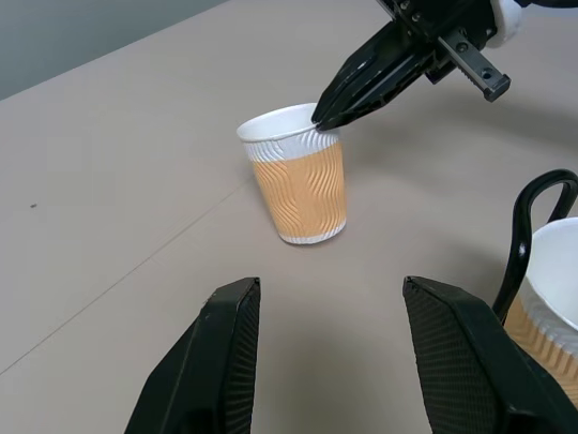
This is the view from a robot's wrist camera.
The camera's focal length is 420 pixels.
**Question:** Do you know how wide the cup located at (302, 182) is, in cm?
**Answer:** Approximately 6.4 centimeters

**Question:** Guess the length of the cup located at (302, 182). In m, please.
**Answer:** Approximately 0.101 meters

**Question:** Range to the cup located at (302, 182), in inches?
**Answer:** Approximately 11.4 inches

